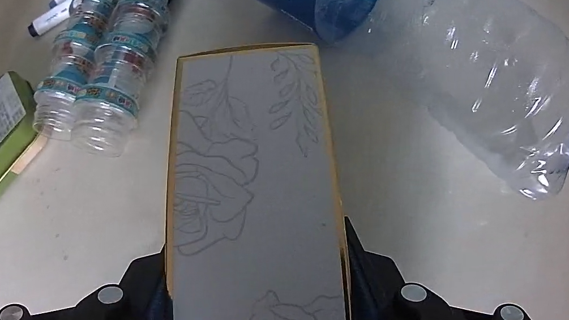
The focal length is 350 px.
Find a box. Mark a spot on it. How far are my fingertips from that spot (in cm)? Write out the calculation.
Where the fingertips would meet: pixel (264, 240), depth ≈ 12.9 cm
Box: pixel (257, 225), depth ≈ 8.9 cm
Forward = object depth - fingertip depth = 8.9 - 12.9 = -4.0 cm
Right of the fingertips ≈ -0.2 cm
Down from the fingertips ≈ -1.5 cm
Distance = sqrt(forward^2 + right^2 + down^2) = sqrt((-4.0)^2 + (-0.2)^2 + (-1.5)^2) = 4.3 cm
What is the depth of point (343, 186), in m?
0.135
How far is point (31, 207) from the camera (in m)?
0.155
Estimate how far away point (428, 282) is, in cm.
11.5
